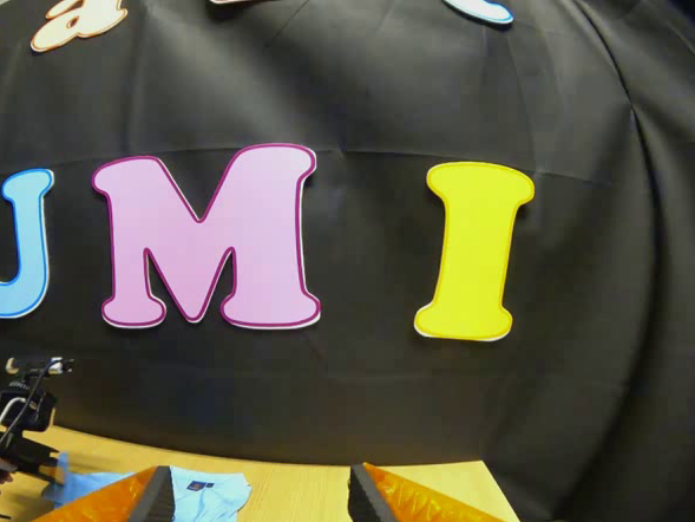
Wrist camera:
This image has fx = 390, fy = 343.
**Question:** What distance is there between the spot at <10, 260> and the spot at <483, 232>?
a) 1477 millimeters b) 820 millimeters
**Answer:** b

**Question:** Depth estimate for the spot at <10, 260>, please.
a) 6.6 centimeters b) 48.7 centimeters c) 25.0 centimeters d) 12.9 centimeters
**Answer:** b

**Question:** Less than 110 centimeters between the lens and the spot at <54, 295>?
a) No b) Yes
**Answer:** b

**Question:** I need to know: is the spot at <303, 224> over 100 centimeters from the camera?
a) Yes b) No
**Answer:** b

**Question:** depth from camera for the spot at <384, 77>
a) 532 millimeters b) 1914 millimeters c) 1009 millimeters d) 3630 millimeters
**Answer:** a

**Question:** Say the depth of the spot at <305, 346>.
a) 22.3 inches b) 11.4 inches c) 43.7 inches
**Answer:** a

